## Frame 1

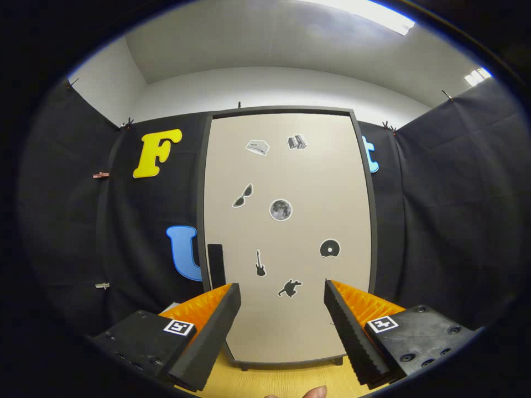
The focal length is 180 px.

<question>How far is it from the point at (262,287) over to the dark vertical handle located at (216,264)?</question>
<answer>I get 9.3 cm.</answer>
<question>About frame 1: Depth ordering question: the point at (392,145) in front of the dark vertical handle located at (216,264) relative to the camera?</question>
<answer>no</answer>
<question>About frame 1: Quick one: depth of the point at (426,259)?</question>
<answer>Maybe 62.1 cm.</answer>
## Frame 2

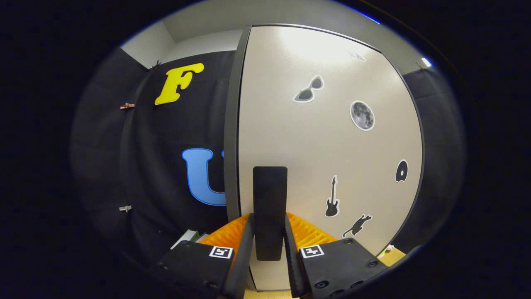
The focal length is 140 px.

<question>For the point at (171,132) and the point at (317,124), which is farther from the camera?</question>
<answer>The point at (171,132) is the farther one.</answer>
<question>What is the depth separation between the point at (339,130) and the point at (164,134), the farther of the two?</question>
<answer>It's 39.0 cm deeper.</answer>
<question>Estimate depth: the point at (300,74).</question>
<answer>Close to 15.8 cm.</answer>
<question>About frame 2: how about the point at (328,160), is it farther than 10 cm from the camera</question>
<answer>yes</answer>
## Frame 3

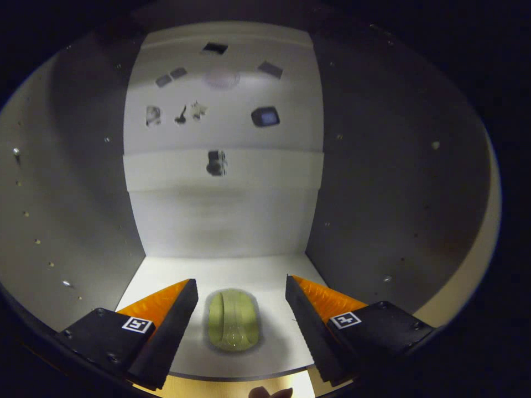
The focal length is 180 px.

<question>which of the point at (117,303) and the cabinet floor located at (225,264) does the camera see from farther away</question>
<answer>It's the cabinet floor located at (225,264).</answer>
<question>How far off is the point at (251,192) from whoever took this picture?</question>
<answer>It's about 30.0 cm away.</answer>
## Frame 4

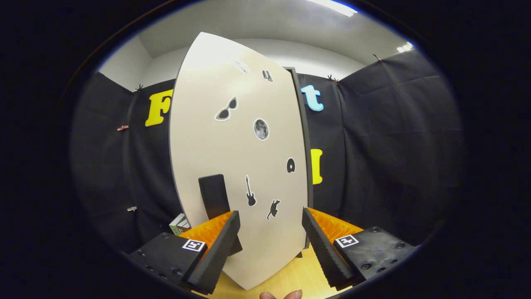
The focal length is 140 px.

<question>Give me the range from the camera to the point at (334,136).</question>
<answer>I'd estimate 101.1 cm.</answer>
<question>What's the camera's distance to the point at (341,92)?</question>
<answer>Somewhere near 101.1 cm.</answer>
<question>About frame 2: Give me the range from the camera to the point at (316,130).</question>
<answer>16.2 cm or so.</answer>
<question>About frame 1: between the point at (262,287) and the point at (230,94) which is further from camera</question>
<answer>The point at (230,94) is the farther one.</answer>
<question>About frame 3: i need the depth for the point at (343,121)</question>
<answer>The depth is 23.2 cm.</answer>
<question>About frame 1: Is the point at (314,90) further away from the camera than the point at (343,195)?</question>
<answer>yes</answer>
